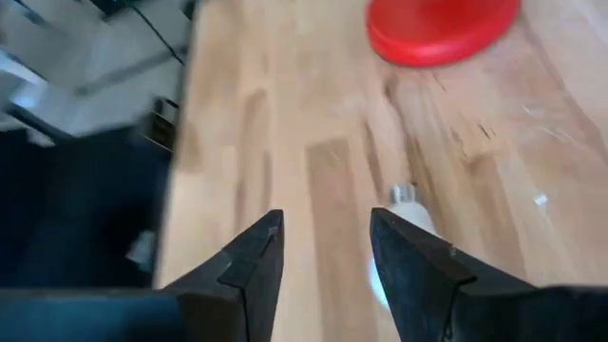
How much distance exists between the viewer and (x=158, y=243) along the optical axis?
0.357m

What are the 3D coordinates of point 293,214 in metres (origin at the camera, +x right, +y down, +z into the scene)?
(-0.010, 0.041, 0.300)

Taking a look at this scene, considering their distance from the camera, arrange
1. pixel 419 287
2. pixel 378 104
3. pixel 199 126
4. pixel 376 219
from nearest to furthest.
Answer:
pixel 419 287, pixel 376 219, pixel 378 104, pixel 199 126

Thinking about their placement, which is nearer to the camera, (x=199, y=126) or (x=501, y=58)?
(x=501, y=58)

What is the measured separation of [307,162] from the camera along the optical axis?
0.318m

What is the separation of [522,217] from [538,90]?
11.2cm

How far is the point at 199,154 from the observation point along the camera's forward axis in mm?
393

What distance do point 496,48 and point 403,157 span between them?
0.446ft

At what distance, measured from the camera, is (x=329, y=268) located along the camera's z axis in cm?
26.3

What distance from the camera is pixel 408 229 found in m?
0.085

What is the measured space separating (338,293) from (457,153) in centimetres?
15.4

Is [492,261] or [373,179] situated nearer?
[492,261]

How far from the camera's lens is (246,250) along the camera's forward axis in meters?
0.071

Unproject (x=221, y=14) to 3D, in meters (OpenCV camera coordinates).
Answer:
(-0.140, -0.271, 0.521)

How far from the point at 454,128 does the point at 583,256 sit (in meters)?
0.128

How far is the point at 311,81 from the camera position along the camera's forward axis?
36.5 centimetres

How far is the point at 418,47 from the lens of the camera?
0.965ft

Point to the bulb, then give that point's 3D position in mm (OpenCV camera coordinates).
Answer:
(408,201), at (89, 25, 257)
